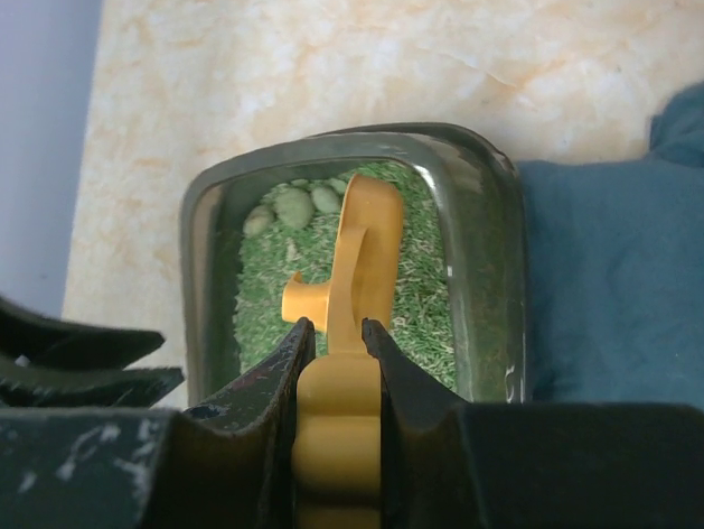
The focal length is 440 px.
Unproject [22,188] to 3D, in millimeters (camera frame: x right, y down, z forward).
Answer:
(-458, -105, 605)

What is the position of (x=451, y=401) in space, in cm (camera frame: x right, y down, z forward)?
(1.8, 2.5, 8.0)

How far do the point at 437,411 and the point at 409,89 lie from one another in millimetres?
334

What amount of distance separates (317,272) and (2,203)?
1.649 feet

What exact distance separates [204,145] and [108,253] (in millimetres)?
210

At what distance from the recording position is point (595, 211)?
9.62 inches

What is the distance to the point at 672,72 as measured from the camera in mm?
270

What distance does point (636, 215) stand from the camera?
231 mm

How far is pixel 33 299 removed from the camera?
0.636 meters

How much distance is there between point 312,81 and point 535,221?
251 mm

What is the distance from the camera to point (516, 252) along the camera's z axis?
0.246 m

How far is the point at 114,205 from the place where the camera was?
1.840 feet

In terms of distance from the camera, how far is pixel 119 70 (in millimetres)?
571

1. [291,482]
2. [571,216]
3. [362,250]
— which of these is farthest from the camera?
[571,216]

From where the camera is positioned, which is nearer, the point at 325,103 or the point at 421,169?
the point at 421,169

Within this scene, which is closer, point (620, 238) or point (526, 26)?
point (620, 238)

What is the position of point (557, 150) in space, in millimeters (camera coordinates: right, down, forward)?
(142, -78, 301)

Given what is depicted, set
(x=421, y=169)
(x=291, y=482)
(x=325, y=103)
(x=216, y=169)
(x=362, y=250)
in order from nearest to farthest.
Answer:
(x=291, y=482)
(x=362, y=250)
(x=421, y=169)
(x=216, y=169)
(x=325, y=103)

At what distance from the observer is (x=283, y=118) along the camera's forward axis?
1.398 feet

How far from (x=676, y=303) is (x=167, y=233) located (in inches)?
18.79

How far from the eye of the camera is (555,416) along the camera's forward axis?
34 mm

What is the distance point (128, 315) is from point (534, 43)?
514mm

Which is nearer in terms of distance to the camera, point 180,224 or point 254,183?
point 180,224
